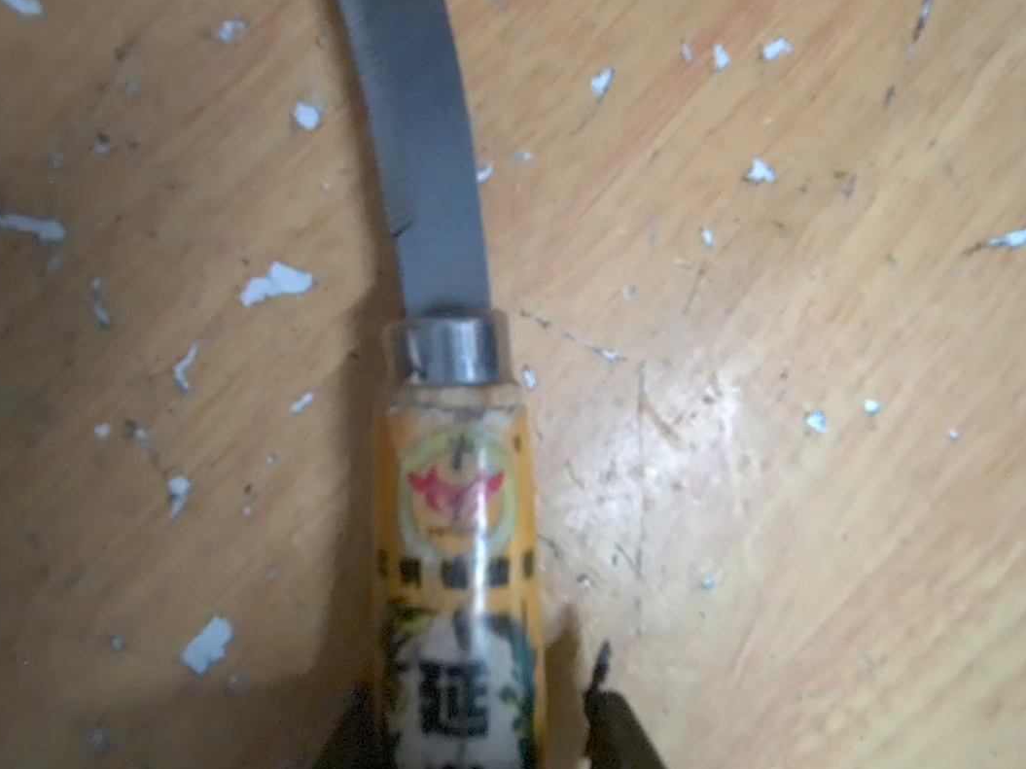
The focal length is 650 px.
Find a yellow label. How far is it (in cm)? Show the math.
Position in the image: (455, 519)
Endpoints: (376, 670), (543, 666)
Size in pixels = √((543 − 376)² + (670 − 666)²) = 167 px
Physical size ≈ 2.0 cm
Depth = focal length × physical size ÷ size in pixels = 650 × 2.0 ÷ 167 = 7.8 cm
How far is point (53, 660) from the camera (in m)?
0.09
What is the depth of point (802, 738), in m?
0.10
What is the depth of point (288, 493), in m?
0.09
